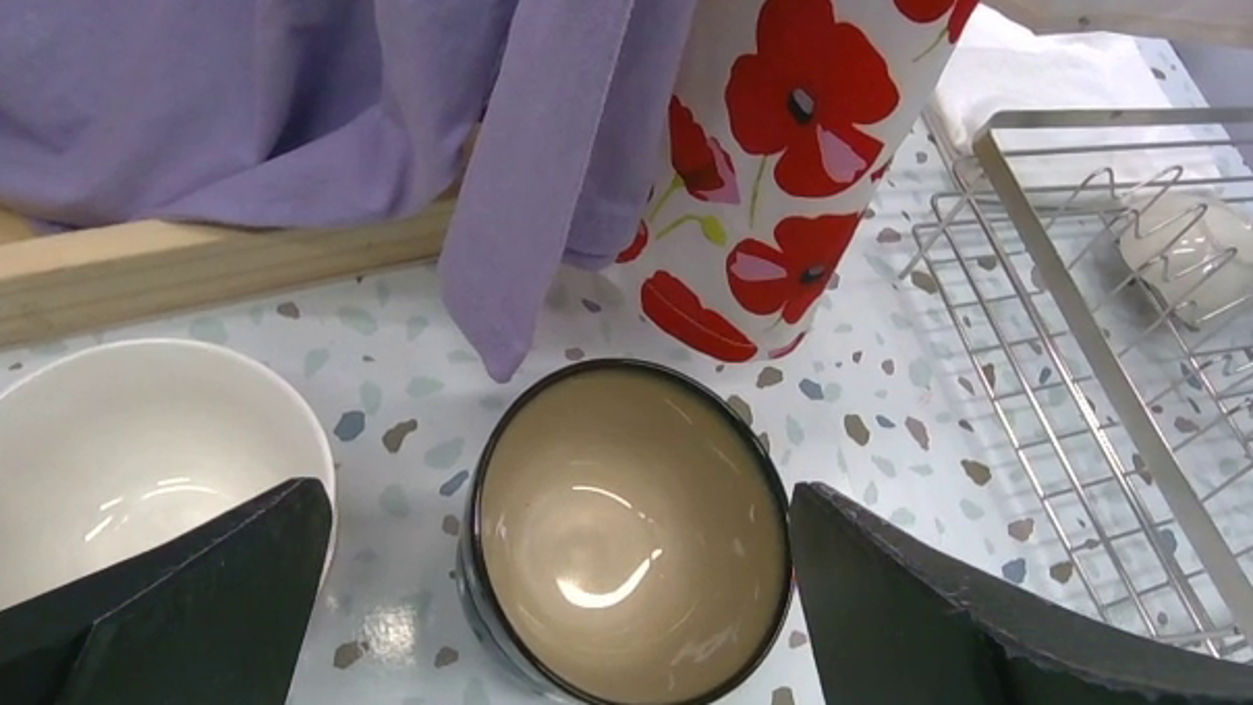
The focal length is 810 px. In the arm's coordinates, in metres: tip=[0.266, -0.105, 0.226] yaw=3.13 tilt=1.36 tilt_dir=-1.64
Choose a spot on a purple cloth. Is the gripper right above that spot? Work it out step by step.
Purple cloth: at (245, 44)
Where the gripper would land: (437, 676)
Error right in the image ≈ -0.107 m
Error up in the image ≈ 0.217 m
Image right, in the arm's axes = (cos(yaw), sin(yaw)) = (cos(3.13), sin(3.13)) = (-1.000, 0.012)
Image up, in the arm's axes = (-sin(yaw), cos(yaw)) = (-0.012, -1.000)
Move = error right × image right + error up × image up = -0.107 × (-1.000, 0.012) + 0.217 × (-0.012, -1.000) = (0.104, -0.218) m
Goal = tip + move = (0.266, -0.105) + (0.104, -0.218) = (0.370, -0.323) m
Length of the move = √(0.104² + (-0.218)²) = 0.242 m
Lined up (within 0.02 m)? 0.242 ≥ 0.02, so no
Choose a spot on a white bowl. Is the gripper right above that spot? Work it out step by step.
White bowl: at (121, 444)
Where the gripper would land: (437, 676)
Error right in the image ≈ -0.122 m
Error up in the image ≈ 0.064 m
Image right, in the arm's axes = (cos(yaw), sin(yaw)) = (cos(3.13), sin(3.13)) = (-1.000, 0.012)
Image up, in the arm's axes = (-sin(yaw), cos(yaw)) = (-0.012, -1.000)
Move = error right × image right + error up × image up = -0.122 × (-1.000, 0.012) + 0.064 × (-0.012, -1.000) = (0.121, -0.065) m
Goal = tip + move = (0.266, -0.105) + (0.121, -0.065) = (0.387, -0.170) m
Length of the move = √(0.121² + (-0.065)²) = 0.137 m
Lined up (within 0.02 m)? 0.137 ≥ 0.02, so no
